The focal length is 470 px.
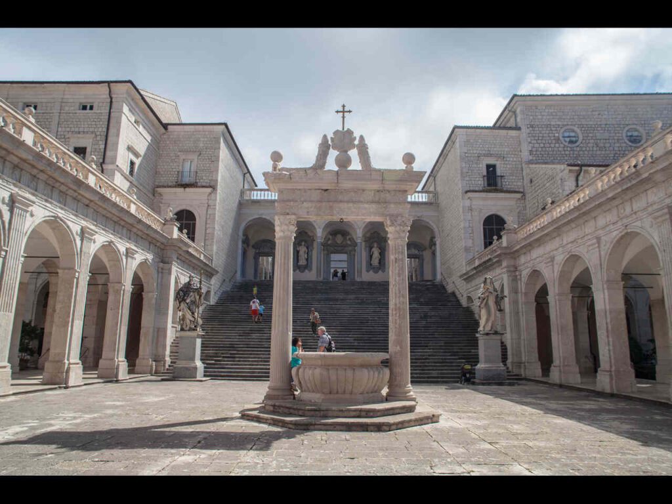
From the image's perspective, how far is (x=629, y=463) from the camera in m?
5.54

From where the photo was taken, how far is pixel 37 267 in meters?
22.1

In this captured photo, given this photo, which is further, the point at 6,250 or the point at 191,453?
the point at 6,250

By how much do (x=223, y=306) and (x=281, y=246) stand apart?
1866 centimetres

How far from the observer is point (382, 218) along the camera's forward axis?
1013cm

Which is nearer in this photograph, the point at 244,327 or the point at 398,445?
the point at 398,445

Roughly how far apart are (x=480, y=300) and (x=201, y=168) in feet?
65.7

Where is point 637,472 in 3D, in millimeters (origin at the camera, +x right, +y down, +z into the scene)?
(3304, 2412, 5145)

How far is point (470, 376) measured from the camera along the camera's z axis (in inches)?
707

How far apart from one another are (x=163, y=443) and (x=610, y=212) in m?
13.3

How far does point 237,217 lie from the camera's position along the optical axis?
113 ft

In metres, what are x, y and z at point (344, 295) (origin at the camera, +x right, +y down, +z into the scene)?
(0.50, 2.68, 28.88)

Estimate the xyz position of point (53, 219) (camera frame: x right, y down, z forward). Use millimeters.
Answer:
(-7897, -908, 13125)

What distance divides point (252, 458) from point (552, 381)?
15031mm

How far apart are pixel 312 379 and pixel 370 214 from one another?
3.64 meters

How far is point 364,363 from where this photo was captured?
883 centimetres

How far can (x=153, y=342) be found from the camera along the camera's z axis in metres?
20.4

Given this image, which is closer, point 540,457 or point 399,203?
point 540,457

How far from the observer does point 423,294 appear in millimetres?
30375

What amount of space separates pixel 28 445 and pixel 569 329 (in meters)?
16.9

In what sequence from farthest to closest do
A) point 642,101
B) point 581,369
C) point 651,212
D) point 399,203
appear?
point 642,101 > point 581,369 > point 651,212 > point 399,203

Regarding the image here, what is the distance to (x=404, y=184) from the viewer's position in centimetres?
1004

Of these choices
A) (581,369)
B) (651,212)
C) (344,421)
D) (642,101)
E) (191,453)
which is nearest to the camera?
(191,453)
